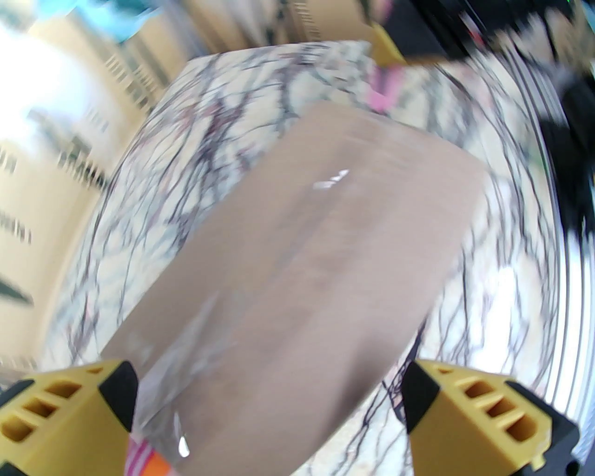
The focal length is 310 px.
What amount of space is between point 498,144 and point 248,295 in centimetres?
37.8

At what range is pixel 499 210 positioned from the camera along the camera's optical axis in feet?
0.906

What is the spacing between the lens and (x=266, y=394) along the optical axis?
12.4 cm

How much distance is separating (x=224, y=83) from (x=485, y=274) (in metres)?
0.531

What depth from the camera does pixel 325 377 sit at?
4.80 inches

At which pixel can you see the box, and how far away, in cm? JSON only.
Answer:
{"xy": [297, 279], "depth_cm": 14.3}

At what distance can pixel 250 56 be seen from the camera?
22.28 inches

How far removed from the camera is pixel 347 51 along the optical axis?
481 mm

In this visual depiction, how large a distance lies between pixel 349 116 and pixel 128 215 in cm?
39.4

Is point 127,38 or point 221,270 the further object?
point 127,38

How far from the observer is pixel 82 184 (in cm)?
49.8

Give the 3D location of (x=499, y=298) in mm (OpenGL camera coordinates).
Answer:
(232, -71, -238)

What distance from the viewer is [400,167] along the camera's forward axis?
0.496ft

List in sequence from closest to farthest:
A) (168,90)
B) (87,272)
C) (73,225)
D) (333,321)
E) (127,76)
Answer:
(333,321)
(87,272)
(73,225)
(127,76)
(168,90)

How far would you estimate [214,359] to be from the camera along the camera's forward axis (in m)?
0.138

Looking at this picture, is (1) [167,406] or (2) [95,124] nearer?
(1) [167,406]

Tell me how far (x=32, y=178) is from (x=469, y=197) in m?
0.567

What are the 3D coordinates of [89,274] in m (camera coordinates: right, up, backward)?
(-0.288, -0.073, -0.432)
